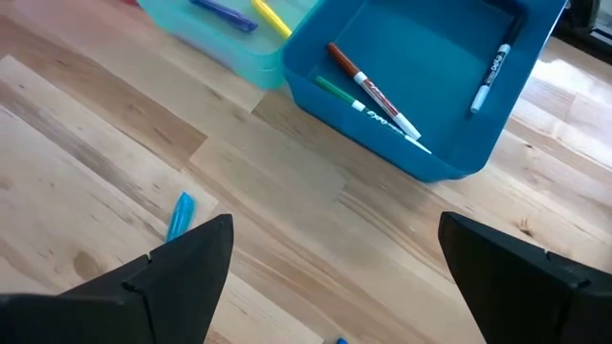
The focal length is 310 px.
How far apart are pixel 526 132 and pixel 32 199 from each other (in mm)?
480

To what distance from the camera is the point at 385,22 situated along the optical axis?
34.7 centimetres

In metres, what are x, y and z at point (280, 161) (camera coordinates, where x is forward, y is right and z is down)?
(0.298, -0.030, -0.009)

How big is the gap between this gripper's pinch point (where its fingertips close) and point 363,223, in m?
0.180

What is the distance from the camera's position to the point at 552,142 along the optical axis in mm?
312

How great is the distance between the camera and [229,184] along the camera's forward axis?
0.950 ft

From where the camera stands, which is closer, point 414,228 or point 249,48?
point 414,228

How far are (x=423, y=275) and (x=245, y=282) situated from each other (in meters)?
0.155

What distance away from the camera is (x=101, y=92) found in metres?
0.312

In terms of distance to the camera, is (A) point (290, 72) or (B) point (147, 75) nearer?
(A) point (290, 72)

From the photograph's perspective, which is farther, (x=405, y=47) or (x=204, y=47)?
(x=405, y=47)

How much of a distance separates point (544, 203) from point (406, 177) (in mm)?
134

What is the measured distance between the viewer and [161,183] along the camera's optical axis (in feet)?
0.943

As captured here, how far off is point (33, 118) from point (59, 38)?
0.094 m

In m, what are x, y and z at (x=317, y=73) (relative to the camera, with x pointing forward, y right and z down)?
(0.324, 0.006, -0.103)

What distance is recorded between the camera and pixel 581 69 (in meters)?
0.338

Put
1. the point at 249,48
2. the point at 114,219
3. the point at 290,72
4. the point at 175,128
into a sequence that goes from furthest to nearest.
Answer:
the point at 249,48 → the point at 175,128 → the point at 114,219 → the point at 290,72

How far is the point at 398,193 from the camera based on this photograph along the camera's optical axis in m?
0.292

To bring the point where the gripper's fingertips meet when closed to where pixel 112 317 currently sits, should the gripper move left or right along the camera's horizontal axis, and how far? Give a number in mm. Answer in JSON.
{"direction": "left", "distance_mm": 44}

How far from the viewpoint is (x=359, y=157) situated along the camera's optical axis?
0.989ft

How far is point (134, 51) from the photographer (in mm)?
327

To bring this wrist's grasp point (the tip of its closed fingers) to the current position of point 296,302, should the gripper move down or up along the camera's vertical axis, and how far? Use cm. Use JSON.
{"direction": "down", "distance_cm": 9.3}

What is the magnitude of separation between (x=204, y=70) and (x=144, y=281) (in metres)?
0.303

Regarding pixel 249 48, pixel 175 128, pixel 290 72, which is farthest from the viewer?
pixel 249 48

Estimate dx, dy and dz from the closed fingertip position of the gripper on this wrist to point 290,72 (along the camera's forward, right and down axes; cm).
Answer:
(14.2, -2.9, -9.9)

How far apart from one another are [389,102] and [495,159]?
0.391 feet

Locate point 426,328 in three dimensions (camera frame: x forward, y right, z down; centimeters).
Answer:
(25.8, 9.5, 13.2)
